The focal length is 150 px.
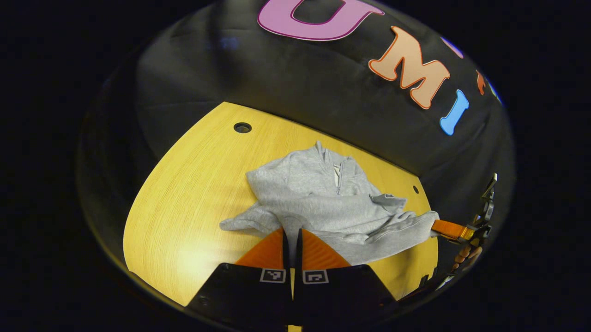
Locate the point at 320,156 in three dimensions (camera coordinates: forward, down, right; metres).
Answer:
(0.403, -0.037, 0.070)

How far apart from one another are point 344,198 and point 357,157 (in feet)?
0.894

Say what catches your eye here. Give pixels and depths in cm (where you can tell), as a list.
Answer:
- yellow table [184, 203]: 22.1 cm
- grey garment [323, 203]

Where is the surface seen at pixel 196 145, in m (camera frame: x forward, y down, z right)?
(0.313, -0.064, -0.251)

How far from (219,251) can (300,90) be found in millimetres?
480

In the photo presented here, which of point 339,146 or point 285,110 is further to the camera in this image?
point 339,146

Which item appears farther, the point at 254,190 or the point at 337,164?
the point at 337,164

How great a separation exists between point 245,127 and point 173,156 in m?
0.237

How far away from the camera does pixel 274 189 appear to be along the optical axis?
280 millimetres

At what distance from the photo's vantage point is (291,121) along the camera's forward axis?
0.522m

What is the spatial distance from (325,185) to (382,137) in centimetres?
36.9

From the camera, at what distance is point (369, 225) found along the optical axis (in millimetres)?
287

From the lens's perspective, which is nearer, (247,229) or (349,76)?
(247,229)

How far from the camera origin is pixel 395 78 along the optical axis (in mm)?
293

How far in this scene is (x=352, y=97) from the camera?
38.1 centimetres

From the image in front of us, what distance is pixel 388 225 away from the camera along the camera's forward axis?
0.283 meters

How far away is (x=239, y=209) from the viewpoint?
26.1cm

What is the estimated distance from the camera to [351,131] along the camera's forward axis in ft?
1.632
